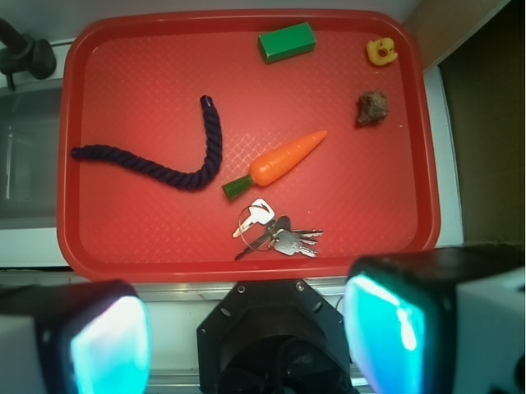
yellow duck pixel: [380, 52]
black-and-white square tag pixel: No black-and-white square tag visible.
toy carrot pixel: [283, 160]
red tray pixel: [90, 73]
